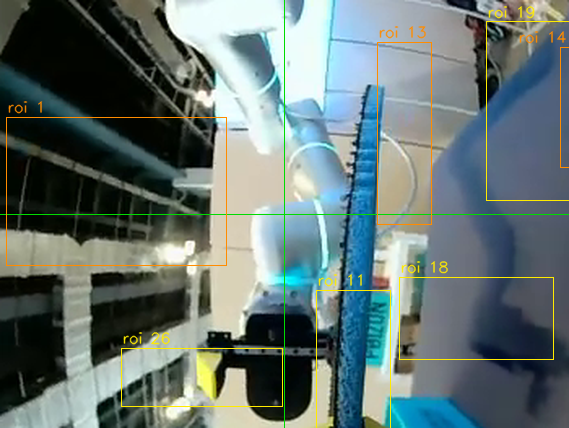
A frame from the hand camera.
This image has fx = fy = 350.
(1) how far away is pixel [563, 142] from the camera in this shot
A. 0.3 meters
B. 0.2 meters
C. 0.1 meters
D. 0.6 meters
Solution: A. 0.3 meters
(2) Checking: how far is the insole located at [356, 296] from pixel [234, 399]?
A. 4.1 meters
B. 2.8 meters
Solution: B. 2.8 meters
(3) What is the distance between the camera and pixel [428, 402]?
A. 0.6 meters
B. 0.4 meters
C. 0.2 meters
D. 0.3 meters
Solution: A. 0.6 meters
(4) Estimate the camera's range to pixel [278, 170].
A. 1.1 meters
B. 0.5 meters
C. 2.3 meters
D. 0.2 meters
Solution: C. 2.3 meters
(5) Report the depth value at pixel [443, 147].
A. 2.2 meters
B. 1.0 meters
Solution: A. 2.2 meters
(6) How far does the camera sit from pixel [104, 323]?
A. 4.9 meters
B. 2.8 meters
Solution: A. 4.9 meters
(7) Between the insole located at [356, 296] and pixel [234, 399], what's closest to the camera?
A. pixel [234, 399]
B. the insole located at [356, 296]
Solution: B. the insole located at [356, 296]
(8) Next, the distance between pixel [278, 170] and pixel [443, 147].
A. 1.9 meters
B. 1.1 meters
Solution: B. 1.1 meters
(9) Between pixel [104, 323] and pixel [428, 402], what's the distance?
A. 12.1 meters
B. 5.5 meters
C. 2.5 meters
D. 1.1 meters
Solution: B. 5.5 meters
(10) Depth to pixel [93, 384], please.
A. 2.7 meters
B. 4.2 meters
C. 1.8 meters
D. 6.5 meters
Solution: B. 4.2 meters
